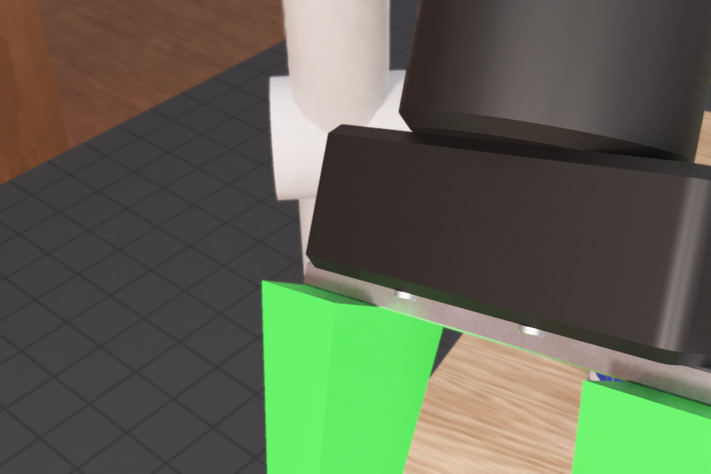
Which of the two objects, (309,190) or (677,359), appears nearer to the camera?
(677,359)

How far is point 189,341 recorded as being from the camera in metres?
0.600

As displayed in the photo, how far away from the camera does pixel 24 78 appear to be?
56.14 inches

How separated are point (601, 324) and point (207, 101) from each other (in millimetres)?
660

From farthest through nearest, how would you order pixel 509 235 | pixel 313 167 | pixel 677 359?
pixel 313 167, pixel 509 235, pixel 677 359

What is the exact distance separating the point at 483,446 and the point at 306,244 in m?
0.135

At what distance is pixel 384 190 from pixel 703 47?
69 millimetres

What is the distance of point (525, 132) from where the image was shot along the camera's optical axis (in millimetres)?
190

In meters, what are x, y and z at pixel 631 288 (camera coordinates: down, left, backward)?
(0.009, -0.046, -0.177)

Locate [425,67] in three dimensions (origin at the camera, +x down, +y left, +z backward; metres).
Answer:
(-0.032, -0.013, -0.204)

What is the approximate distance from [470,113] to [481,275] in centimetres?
3.1

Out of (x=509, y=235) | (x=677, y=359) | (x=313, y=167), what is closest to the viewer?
(x=677, y=359)

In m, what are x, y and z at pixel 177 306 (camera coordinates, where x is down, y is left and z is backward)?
(0.041, 0.104, -0.624)

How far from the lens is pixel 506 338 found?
0.694ft

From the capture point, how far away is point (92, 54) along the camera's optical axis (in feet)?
8.473

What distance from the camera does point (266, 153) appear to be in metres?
0.752

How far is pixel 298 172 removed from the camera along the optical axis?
1.542ft

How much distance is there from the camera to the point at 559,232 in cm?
18.9

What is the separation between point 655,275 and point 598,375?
380 mm

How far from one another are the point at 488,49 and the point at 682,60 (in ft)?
0.116

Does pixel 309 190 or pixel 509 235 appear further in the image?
pixel 309 190

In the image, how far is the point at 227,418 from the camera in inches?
21.75

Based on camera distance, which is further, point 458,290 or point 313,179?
point 313,179
